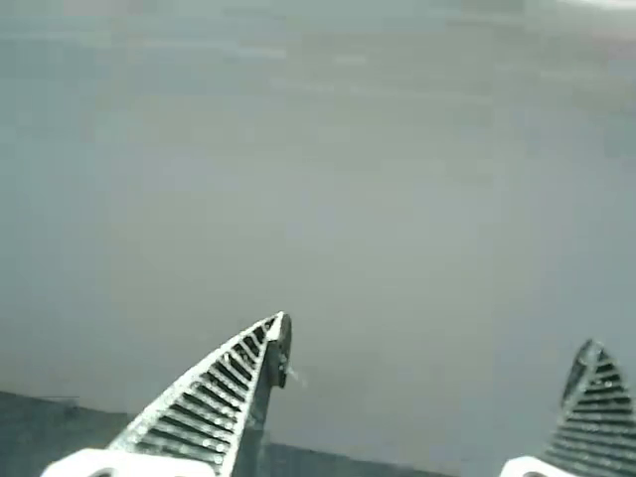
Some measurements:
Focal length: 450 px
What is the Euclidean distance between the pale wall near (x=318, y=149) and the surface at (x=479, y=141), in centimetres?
8.3 centimetres
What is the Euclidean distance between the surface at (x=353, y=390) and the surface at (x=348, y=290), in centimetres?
7.1 centimetres
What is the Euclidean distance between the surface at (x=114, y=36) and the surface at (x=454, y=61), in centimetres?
16.3 centimetres
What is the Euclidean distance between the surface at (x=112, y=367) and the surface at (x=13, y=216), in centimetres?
12.0 centimetres
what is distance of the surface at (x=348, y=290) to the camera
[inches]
It's about 10.6 inches away.
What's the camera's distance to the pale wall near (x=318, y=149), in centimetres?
Roughly 24.3 centimetres from the viewpoint.
